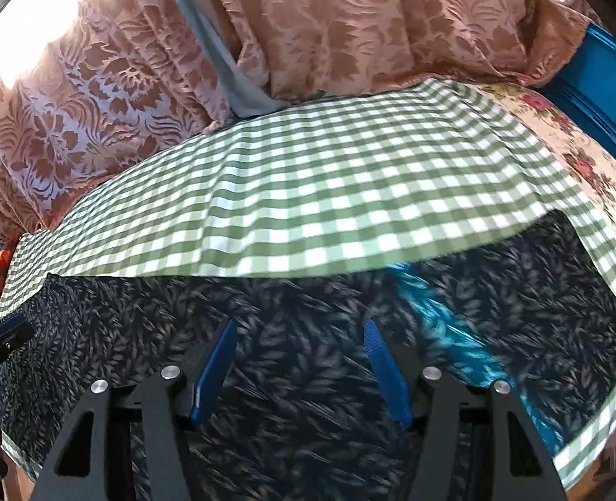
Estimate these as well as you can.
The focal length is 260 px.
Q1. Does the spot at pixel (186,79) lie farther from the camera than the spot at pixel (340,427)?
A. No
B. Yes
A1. B

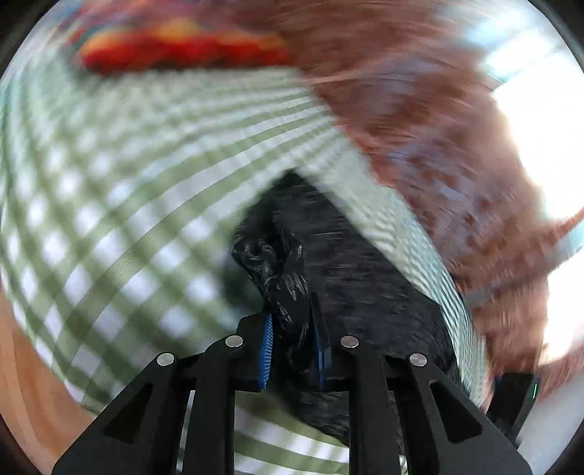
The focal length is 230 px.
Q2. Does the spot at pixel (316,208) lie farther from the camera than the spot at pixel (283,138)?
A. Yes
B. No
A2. B

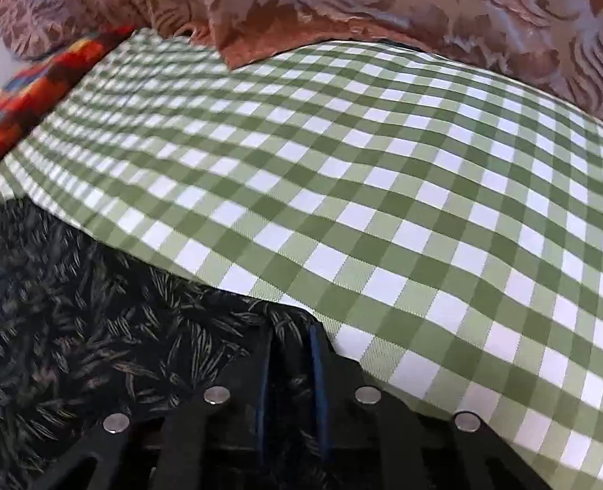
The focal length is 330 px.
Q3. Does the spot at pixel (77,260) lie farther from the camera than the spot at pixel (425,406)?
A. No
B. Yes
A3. B

